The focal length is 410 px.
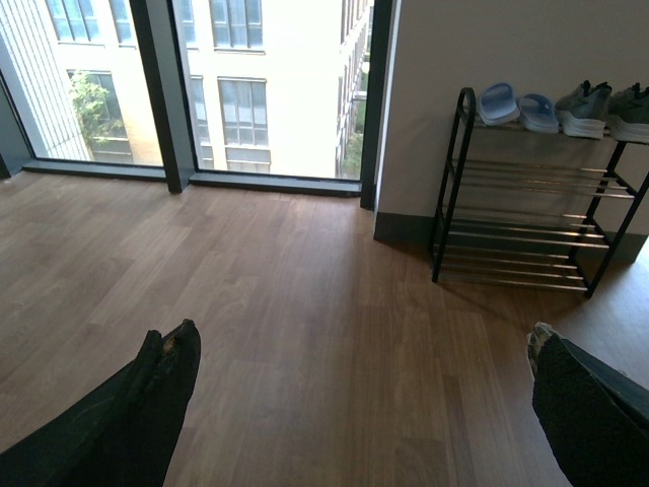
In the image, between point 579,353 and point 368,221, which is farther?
point 368,221

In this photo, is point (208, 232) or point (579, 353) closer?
point (579, 353)

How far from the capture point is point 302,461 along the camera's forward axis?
2.506 ft

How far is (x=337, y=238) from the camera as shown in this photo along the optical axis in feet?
4.53

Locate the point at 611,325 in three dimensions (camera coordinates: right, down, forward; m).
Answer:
(0.750, 0.199, 1.044)

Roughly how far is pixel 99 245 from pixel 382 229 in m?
0.96

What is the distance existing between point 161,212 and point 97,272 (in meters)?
0.39

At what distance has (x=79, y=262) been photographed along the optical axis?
1272mm

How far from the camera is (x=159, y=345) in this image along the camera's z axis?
0.281 ft

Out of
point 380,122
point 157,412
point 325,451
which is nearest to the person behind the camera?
point 157,412

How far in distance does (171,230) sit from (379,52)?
3.035ft

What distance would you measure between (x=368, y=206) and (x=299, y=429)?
0.98 metres

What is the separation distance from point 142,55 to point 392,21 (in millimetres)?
906

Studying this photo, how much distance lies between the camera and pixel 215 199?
1.64 meters

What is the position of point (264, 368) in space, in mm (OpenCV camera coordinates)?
(-139, 278, 939)

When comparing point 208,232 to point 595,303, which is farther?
point 208,232

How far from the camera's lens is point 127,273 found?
1226 mm

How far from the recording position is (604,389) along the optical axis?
0.253ft

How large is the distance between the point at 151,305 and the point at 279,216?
0.57m

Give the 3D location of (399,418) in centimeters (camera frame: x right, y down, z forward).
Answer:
(15.5, 35.0, 83.2)

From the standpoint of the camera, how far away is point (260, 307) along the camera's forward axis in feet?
3.64

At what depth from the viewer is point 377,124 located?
4.661ft

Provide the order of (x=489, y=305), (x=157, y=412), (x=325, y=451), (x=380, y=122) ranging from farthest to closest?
(x=380, y=122) → (x=489, y=305) → (x=325, y=451) → (x=157, y=412)
